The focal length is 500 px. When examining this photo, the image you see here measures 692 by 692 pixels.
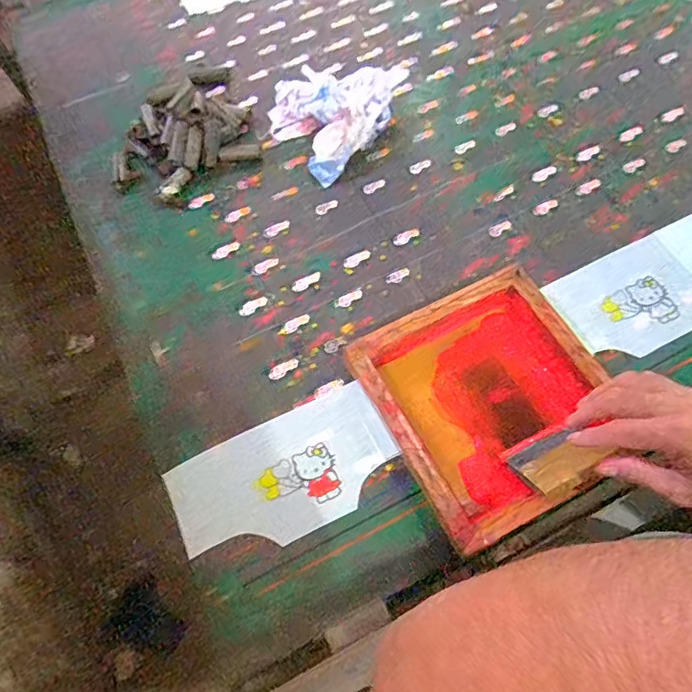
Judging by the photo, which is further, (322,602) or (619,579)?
(322,602)

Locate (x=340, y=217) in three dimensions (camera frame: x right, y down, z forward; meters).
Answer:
(-0.007, -0.181, 0.710)

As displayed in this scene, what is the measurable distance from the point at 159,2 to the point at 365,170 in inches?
24.20

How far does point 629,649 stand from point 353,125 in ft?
2.353

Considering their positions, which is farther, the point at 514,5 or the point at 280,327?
the point at 514,5

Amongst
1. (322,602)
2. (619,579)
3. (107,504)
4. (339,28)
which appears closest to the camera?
(619,579)

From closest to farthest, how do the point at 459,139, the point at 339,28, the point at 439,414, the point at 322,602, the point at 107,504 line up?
the point at 322,602, the point at 439,414, the point at 459,139, the point at 339,28, the point at 107,504

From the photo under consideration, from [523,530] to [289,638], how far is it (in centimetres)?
25.9

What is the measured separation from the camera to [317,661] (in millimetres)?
493

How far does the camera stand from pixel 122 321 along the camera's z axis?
66.7cm

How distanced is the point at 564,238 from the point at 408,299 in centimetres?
23.9

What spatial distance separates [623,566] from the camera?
18.3cm

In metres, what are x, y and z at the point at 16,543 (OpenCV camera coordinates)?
(-0.807, 0.487, 1.235)

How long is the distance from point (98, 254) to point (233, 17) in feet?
1.789

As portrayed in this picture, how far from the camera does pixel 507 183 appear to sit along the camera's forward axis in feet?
2.329

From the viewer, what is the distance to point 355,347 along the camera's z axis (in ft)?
1.888

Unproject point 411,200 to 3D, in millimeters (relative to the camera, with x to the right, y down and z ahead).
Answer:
(94, -208, 721)

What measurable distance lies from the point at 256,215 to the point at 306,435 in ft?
1.117

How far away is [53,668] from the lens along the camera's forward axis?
1.109 meters

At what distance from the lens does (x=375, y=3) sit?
93.1cm

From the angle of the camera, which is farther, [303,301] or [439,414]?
[303,301]

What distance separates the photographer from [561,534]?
1.554 ft

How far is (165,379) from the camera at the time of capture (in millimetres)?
634
